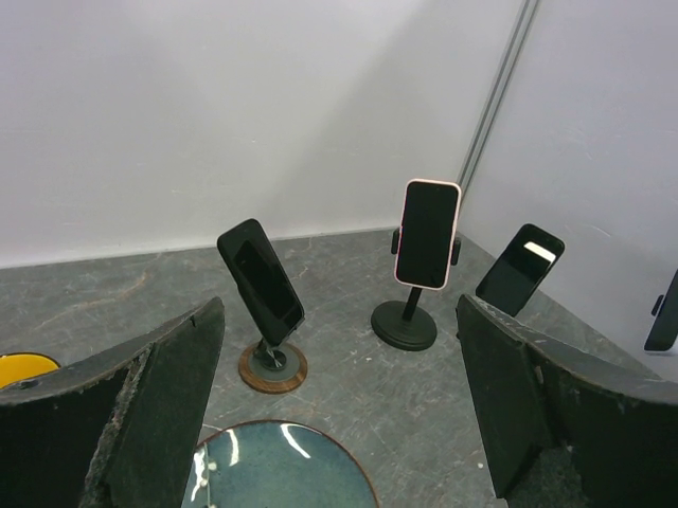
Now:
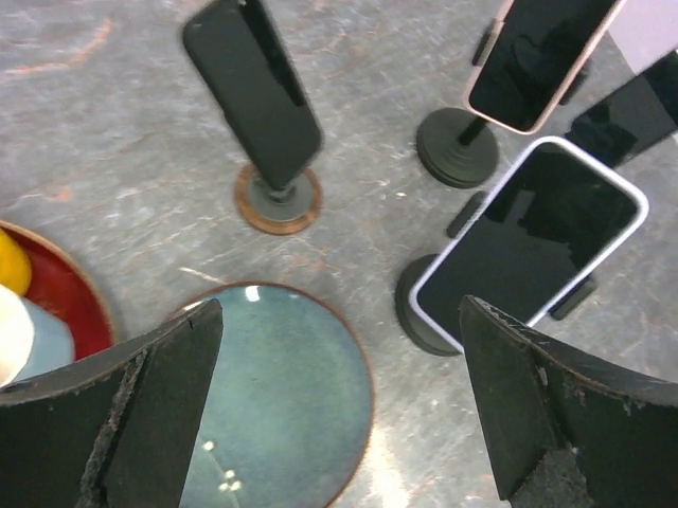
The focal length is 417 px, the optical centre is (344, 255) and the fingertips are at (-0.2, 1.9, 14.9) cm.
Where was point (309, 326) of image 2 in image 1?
[311, 455]
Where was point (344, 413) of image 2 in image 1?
out of view
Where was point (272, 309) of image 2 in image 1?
[277, 444]
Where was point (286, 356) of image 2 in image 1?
[293, 484]
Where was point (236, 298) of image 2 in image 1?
[245, 436]
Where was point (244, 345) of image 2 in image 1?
[254, 478]
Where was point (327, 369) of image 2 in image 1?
[332, 491]
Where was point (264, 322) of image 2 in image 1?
[270, 456]
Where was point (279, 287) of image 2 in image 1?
[281, 422]
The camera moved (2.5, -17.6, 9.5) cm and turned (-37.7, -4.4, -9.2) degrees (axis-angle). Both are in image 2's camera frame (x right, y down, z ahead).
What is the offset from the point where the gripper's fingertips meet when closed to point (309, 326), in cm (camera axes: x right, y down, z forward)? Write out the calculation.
Match in image 1: (311, 455)
Lens distortion: small
Without the rotation = (311, 455) rotated by (37.7, 4.4, 9.2) degrees = (338, 162)
Parallax in y = 162 - 326 = -164 px
Pixels from centre = 162 - 255 = -93 px
Depth = (focal length * move down - pixels from centre * move ahead) / parallax = (417 * (-17.6) - (-93) * 9.5) / (-164) = (-7339.2 - (-883.5)) / (-164) = -6455.7 / (-164) = 39.4 cm
Right of the camera = (x - centre x) * depth / focal length = (309 - 344) * 39.4 / 417 = -3.3 cm
Down from the camera = (y - centre y) * depth / focal length = (326 - 255) * 39.4 / 417 = 6.7 cm
Offset = (right, down, depth) - fingertips = (-3.3, 6.7, 39.4) - (-0.2, 1.9, 14.9) = (-3.1, 4.8, 24.5) cm
Between the fingers? no
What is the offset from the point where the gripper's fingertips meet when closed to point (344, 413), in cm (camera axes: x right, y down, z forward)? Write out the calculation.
Match in image 1: out of view, so can't triangulate
Depth by eye: about 38.1 cm
Right of the camera = (x - centre x) * depth / focal length = (344 - 344) * 38.1 / 417 = 0.0 cm
Down from the camera = (y - centre y) * depth / focal length = (413 - 255) * 38.1 / 417 = 14.4 cm
Offset = (right, down, depth) - fingertips = (0.0, 14.4, 38.1) - (-0.2, 1.9, 14.9) = (0.2, 12.5, 23.2) cm
Between the fingers? no
